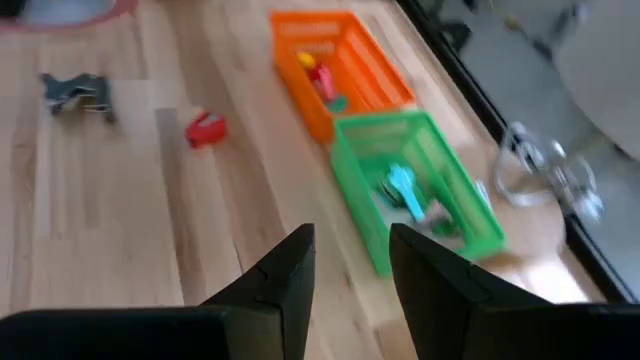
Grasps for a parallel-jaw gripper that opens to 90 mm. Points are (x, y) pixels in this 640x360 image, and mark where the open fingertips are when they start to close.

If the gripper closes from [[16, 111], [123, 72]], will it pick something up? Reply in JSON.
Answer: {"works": true}

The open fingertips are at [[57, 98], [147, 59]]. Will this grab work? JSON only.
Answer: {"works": false, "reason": "finger_hits_object"}

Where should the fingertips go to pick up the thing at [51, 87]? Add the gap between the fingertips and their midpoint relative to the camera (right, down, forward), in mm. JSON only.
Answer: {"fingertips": [[31, 105], [123, 87]], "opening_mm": 69, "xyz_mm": [-219, -74, 284]}

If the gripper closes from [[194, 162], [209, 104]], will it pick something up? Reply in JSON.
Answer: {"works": true}

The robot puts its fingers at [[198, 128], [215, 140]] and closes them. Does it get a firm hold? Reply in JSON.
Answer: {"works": false, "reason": "too_narrow"}

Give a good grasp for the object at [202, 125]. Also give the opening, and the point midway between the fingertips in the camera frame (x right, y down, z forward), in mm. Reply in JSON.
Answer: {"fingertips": [[186, 121], [228, 147]], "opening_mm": 48, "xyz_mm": [-114, -43, 307]}

